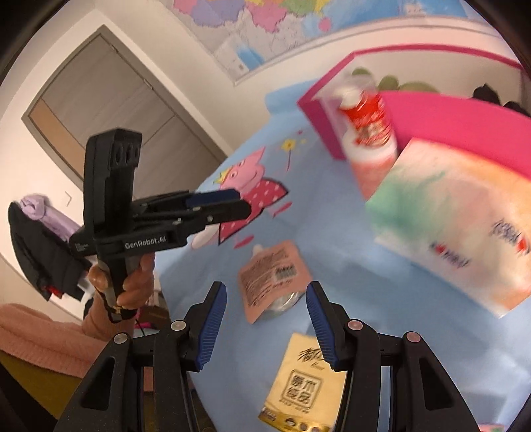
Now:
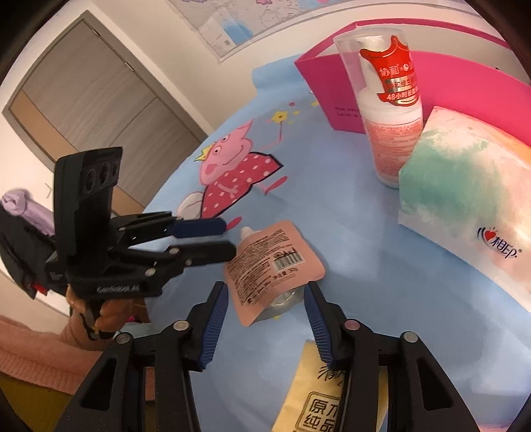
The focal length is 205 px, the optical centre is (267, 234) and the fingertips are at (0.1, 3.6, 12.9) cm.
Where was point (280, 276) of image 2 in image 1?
[278, 286]
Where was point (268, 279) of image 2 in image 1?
[269, 287]
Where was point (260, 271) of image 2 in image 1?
[264, 281]
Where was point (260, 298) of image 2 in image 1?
[262, 302]
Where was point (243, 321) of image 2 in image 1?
[249, 319]
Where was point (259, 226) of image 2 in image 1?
[267, 245]
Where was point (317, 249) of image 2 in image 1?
[309, 265]
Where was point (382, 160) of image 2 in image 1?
[363, 190]
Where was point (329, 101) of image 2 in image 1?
[327, 135]
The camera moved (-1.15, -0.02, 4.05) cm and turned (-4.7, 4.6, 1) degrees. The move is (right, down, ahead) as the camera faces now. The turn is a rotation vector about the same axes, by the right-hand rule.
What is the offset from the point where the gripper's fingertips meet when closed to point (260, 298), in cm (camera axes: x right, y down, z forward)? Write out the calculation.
In image 1: (262, 302)
Lens distortion: too large to triangulate
Depth: about 12.9 cm
Right of the camera: about -0.5 cm
Down from the camera: about 4.2 cm
From the fingertips = (right, down, depth) - fingertips = (-0.5, 4.2, 12.9) - (0.1, 3.6, 12.9) = (-0.6, 0.6, 0.0) cm
If I closed now, would that point be between the fingertips? yes
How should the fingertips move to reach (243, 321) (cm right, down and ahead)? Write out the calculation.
In image 1: (249, 319)
Lens distortion: small
Corrected for the turn = (249, 319) rotated by (4.7, -4.6, -1) degrees = (234, 301)
Parallax in y = 301 - 321 = -20 px
Pixels from centre = 301 - 234 = 67 px
Depth = (focal length * move down - pixels from centre * move ahead) / parallax = (205 * (-0.02) - 67 * 4.05) / (-20) = (-4.1 - 271.35) / (-20) = -275.45 / (-20) = 13.8 cm
Right of the camera: about -1.7 cm
Down from the camera: about 6.3 cm
From the fingertips = (right, down, depth) - fingertips = (-1.7, 6.3, 13.8) - (0.1, 3.6, 12.9) = (-1.8, 2.7, 0.9) cm
If I closed now, would that point be between the fingertips? no
